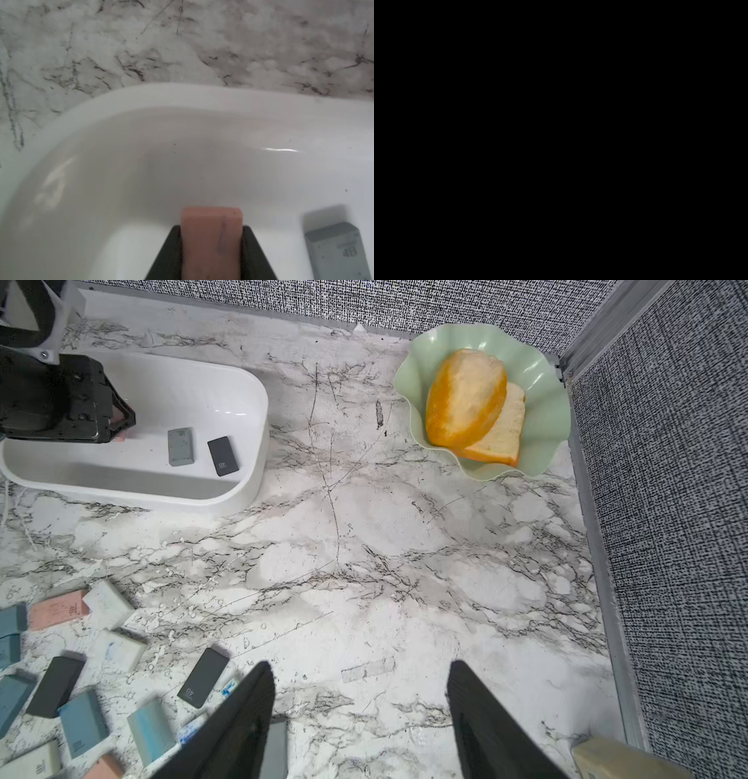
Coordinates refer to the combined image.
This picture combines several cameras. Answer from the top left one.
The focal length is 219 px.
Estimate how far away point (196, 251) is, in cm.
7.7
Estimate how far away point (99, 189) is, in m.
0.111
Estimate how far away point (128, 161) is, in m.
0.111
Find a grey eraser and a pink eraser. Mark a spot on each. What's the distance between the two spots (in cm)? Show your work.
Grey eraser: at (337, 262), depth ≈ 10.3 cm
Pink eraser: at (212, 255), depth ≈ 7.7 cm
Offset across the image ≈ 6.2 cm
Depth offset = 10.3 - 7.7 = 2.6 cm
Straight-line distance = √(offset across the image² + depth offset²) = √(6.2² + 2.6²) = 6.7 cm
